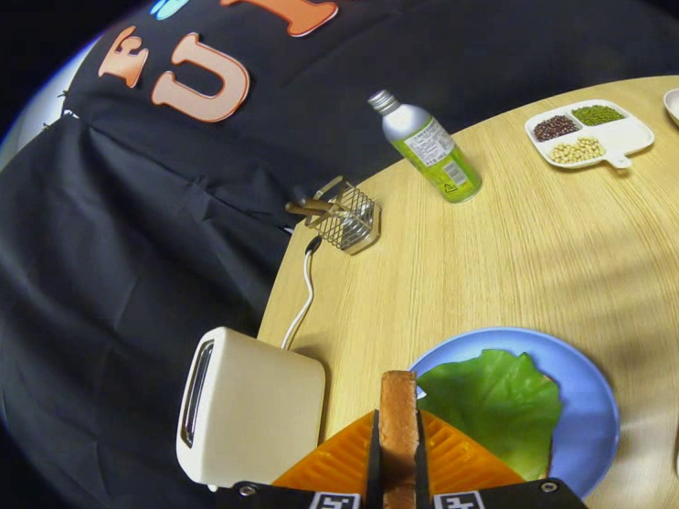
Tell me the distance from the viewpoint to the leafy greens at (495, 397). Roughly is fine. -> 17 centimeters.
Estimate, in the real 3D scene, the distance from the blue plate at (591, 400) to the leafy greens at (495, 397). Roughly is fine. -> 7 centimeters.
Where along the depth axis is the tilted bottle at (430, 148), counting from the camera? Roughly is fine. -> 32 centimeters.
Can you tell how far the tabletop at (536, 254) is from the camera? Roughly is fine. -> 25 centimeters.
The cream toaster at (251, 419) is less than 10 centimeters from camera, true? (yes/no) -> No.
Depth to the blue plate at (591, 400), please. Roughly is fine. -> 12 centimeters.
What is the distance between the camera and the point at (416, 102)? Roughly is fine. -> 55 centimeters.
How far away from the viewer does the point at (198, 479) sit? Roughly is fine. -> 19 centimeters.
